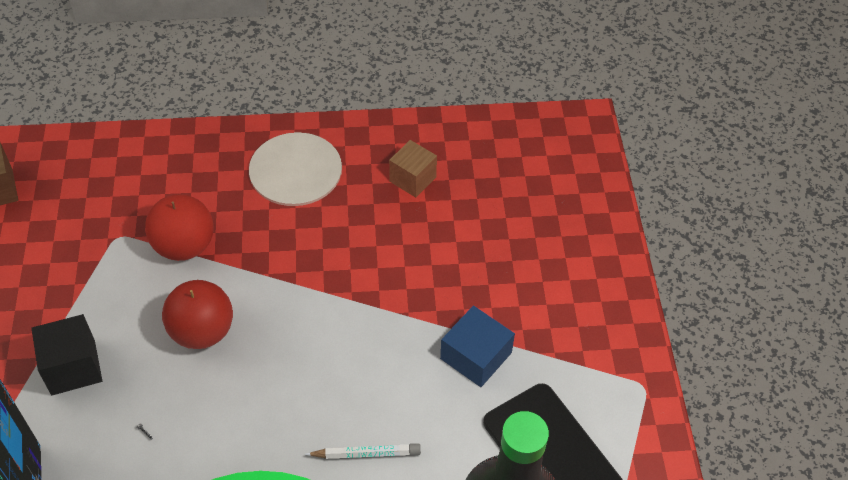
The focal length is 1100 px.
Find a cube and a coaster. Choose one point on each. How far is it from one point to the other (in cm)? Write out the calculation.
Cube: pixel (412, 168), depth ~ 119.8 cm
Coaster: pixel (295, 169), depth ~ 123.8 cm
Difference in the image plane ~ 13.2 cm
Depth difference = 123.8 - 119.8 = 4.0 cm
Distance = sqrt(difference in the image plane**2 + depth difference**2) = sqrt(13.2**2 + 4.0**2) = 13.8 cm
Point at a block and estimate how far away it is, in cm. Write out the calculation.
Pixel: (477, 346)
Edges: (458, 371), (494, 320)
Span in the image = sqrt((494 - 458)**2 + (371 - 320)**2) = 62 px
Real span ~ 6.2 cm
Depth = focal length * real span / span in the image = 1100 * 6.2 / 62 = 110.0 cm
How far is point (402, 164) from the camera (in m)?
1.20
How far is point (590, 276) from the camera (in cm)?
116.4
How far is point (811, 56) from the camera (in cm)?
268.3
